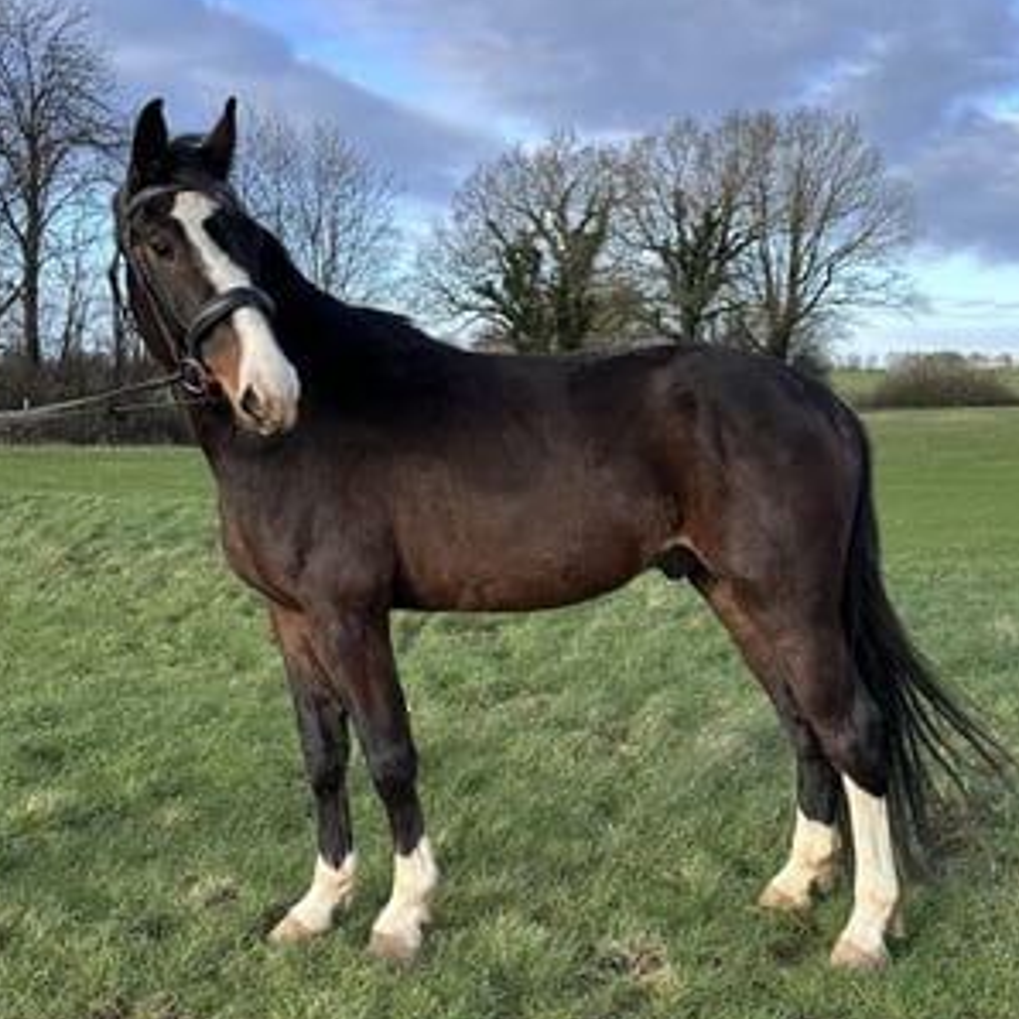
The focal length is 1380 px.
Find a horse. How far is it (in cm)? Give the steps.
Location: (531, 531)
Edge pixels: (121, 292), (976, 791)
Size in pixels = √((976 - 121)² + (791 - 292)²) = 990 px
True size ≈ 262.0 cm
Depth = focal length × true size / size in pixels = 1380 × 262.0 / 990 = 365.2 cm
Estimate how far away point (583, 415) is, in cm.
367.9
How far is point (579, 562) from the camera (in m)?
3.684
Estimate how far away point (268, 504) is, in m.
3.616
